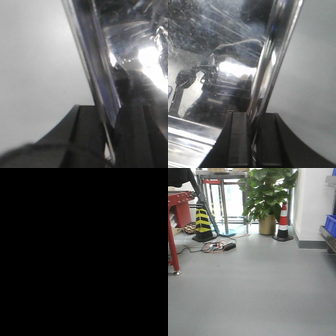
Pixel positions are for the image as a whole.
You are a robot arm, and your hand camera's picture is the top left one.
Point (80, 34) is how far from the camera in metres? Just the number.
0.144
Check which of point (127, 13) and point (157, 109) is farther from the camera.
point (157, 109)
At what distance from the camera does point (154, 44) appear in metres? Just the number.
0.171
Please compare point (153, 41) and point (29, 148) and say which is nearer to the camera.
point (29, 148)
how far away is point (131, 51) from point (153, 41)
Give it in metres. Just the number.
0.017
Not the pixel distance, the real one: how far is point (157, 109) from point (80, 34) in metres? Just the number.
0.082
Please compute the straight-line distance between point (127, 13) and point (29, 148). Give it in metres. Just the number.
0.110
